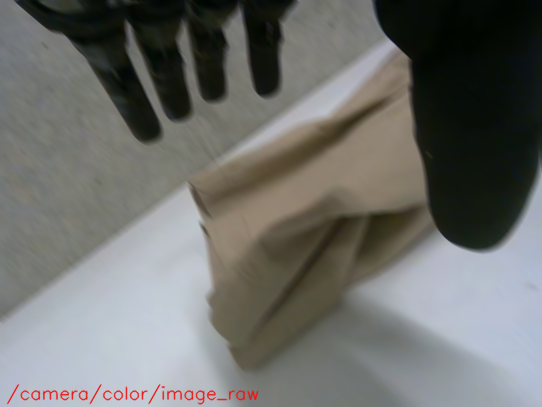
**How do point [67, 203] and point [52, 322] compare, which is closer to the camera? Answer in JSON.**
{"result": "point [52, 322]"}

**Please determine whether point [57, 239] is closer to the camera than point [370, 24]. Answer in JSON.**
{"result": true}

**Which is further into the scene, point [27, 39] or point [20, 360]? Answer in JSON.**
{"result": "point [27, 39]"}

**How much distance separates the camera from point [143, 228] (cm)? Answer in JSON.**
{"result_cm": 59.7}

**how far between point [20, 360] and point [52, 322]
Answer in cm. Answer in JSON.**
{"result_cm": 5.8}

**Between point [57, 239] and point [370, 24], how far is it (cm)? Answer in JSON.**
{"result_cm": 84.8}

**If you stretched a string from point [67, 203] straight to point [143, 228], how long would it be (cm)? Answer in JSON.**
{"result_cm": 13.4}

